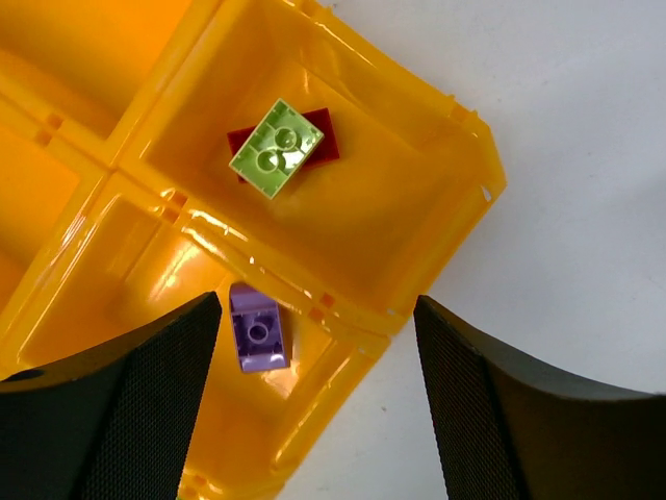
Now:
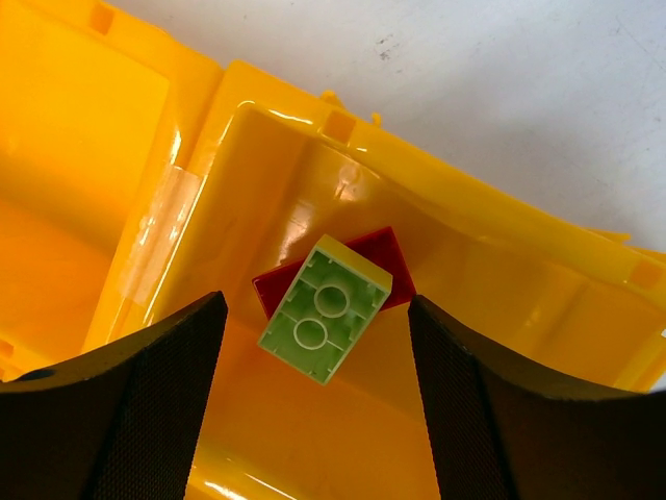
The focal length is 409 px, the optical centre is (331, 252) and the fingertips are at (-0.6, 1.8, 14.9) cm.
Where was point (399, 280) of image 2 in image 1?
[328, 143]
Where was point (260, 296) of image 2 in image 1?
[230, 145]
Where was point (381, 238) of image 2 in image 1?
[320, 113]
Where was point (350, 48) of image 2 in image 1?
out of view
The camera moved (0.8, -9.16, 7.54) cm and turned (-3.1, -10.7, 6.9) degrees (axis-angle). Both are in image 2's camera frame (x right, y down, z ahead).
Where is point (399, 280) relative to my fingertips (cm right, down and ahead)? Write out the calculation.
In image 1: (328, 143)
Lens distortion: small
With the camera's turn undone = (328, 143) rotated by (3.1, 10.7, -6.9) degrees = (391, 114)
Parallax in y = 114 - 280 = -166 px
Pixels from centre = 114 - 252 = -138 px
Depth = (focal length × move down - pixels from centre × move ahead) / parallax = (409 × (-9.16) - (-138) × 7.54) / (-166) = (-3746.44 - (-1040.52)) / (-166) = -2705.92 / (-166) = 16.3 cm
Right of the camera = (x - centre x) × depth / focal length = (399 - 331) × 16.3 / 409 = 2.7 cm
Down from the camera = (y - centre y) × depth / focal length = (280 - 252) × 16.3 / 409 = 1.1 cm
Offset = (right, down, depth) - fingertips = (2.7, 1.1, 16.3) - (-0.6, 1.8, 14.9) = (3.3, -0.7, 1.4) cm
If I closed now, would that point be between the fingertips? maybe
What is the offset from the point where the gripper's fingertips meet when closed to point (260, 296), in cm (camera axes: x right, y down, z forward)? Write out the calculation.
In image 1: (230, 145)
Lens distortion: small
With the camera's turn undone = (230, 145) rotated by (3.1, 10.7, -6.9) degrees = (294, 133)
Parallax in y = 133 - 296 = -163 px
Pixels from centre = 133 - 252 = -119 px
Depth = (focal length × move down - pixels from centre × move ahead) / parallax = (409 × (-9.16) - (-119) × 7.54) / (-163) = (-3746.44 - (-897.26)) / (-163) = -2849.18 / (-163) = 17.5 cm
Right of the camera = (x - centre x) × depth / focal length = (260 - 331) × 17.5 / 409 = -3.0 cm
Down from the camera = (y - centre y) × depth / focal length = (296 - 252) × 17.5 / 409 = 1.9 cm
Offset = (right, down, depth) - fingertips = (-3.0, 1.9, 17.5) - (-0.6, 1.8, 14.9) = (-2.4, 0.1, 2.6) cm
If I closed now, would that point be between the fingertips? no
